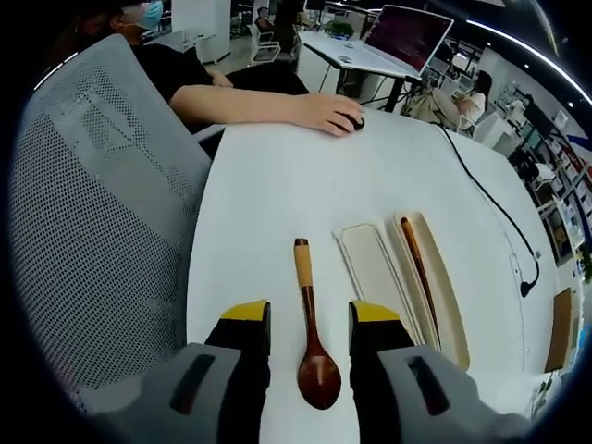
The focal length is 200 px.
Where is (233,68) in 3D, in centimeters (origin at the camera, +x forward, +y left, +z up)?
(255.4, 128.2, 259.7)

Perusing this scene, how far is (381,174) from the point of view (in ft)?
0.975

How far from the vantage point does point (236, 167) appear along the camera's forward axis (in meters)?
0.271

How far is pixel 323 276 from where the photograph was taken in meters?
0.200

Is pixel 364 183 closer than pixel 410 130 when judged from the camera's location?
Yes

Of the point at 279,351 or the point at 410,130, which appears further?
the point at 410,130

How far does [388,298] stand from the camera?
19.0cm

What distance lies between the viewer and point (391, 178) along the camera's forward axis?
296 mm

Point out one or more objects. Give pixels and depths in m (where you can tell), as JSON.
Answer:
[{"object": "white table", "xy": [277, 203], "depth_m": 0.243}, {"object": "mouse", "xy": [358, 125], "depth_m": 0.347}, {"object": "black cable", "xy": [500, 210]}, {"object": "wooden spoon", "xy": [314, 343], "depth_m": 0.155}, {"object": "pale case lid", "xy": [372, 274], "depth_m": 0.205}, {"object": "grey mesh chair", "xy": [102, 195]}]

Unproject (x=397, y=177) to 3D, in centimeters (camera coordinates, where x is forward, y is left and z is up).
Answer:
(30.0, -15.3, 6.5)

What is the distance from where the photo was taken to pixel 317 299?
0.186 meters

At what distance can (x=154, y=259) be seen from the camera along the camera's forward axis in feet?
0.554

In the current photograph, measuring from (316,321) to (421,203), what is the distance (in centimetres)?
23.8

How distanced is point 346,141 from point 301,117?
94 millimetres

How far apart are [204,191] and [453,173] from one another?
48.7 centimetres

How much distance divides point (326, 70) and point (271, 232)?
195.5 cm

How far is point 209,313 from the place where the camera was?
0.535 ft

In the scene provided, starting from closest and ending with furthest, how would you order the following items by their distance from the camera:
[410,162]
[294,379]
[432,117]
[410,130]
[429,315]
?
[294,379], [429,315], [410,162], [410,130], [432,117]
